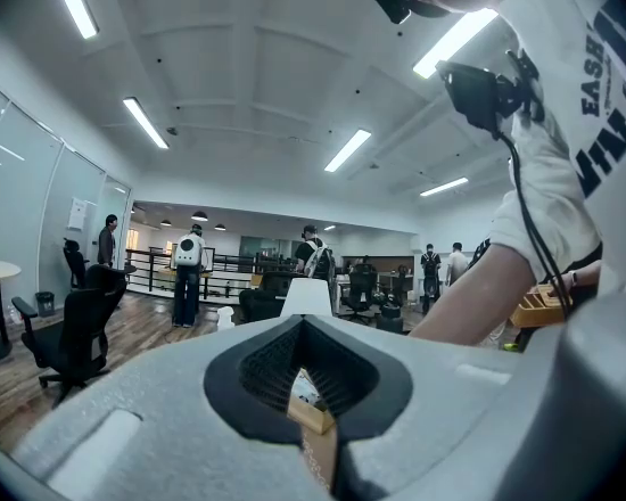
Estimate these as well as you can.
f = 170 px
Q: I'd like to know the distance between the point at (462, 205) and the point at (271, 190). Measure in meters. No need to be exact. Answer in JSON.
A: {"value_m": 5.05}
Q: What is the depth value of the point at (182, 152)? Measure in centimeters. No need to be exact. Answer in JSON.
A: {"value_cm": 301}
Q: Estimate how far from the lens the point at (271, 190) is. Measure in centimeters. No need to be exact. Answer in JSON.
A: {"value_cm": 375}
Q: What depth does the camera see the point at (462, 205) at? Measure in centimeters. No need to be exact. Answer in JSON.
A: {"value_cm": 377}
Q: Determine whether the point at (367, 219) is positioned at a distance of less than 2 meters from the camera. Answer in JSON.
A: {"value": false}
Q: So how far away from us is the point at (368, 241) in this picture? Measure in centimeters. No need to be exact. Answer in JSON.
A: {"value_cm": 570}
